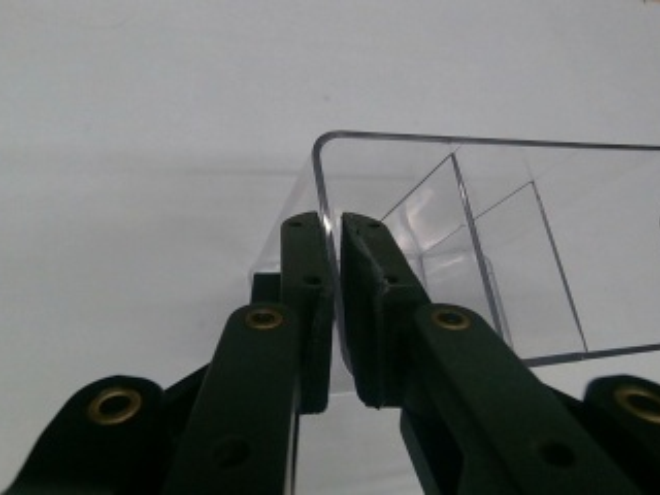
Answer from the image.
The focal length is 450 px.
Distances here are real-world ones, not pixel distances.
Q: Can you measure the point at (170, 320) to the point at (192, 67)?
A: 13.0 cm
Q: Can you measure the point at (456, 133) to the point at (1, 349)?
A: 24.6 cm
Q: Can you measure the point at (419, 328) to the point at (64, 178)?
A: 17.7 cm
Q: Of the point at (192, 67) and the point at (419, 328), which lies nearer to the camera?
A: The point at (419, 328)
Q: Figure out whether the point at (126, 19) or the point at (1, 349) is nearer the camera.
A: The point at (1, 349)
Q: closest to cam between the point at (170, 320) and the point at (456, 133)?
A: The point at (170, 320)
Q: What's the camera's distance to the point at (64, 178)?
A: 18.6 cm
